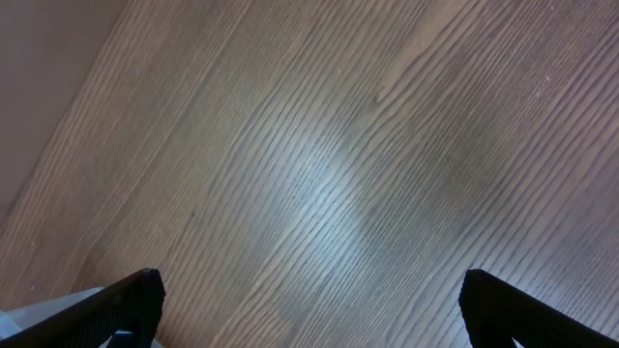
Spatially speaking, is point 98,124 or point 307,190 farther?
point 98,124

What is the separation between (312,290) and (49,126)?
445 mm

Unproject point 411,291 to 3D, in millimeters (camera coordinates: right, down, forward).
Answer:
(120, 136, 359)

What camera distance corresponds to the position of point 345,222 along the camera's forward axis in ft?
1.233

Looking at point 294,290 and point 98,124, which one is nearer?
point 294,290

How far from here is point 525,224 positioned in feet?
1.103

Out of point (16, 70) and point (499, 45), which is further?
point (16, 70)

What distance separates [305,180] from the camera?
1.269ft

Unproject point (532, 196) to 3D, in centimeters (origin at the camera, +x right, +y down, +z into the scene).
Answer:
(24.3, 2.6, 33.5)

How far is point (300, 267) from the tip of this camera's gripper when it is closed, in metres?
0.302

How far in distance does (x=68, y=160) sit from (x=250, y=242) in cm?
30.8

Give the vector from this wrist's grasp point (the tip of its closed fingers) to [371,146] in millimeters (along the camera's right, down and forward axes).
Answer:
(77, -66, 276)

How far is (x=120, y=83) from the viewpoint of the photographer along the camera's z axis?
1.460 ft

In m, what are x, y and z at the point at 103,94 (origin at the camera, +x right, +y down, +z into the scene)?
(-0.294, -0.114, 0.450)

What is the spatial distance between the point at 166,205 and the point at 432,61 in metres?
0.383

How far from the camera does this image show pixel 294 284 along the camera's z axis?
0.387 meters

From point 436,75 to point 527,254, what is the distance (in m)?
0.220

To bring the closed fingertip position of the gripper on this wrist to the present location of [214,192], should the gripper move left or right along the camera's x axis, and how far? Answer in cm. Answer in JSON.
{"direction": "left", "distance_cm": 12.1}

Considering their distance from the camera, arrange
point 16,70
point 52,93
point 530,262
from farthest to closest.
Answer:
point 52,93 > point 16,70 > point 530,262

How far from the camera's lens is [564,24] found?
0.332m

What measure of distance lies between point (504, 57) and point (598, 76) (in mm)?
92

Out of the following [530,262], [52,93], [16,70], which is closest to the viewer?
[530,262]

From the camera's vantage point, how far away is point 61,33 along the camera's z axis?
395 mm

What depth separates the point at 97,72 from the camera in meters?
0.453

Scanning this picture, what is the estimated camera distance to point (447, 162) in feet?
1.160

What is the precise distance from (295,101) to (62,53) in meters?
0.318

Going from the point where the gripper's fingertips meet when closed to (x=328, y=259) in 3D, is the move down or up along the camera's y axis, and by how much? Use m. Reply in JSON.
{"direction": "down", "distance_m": 0.070}
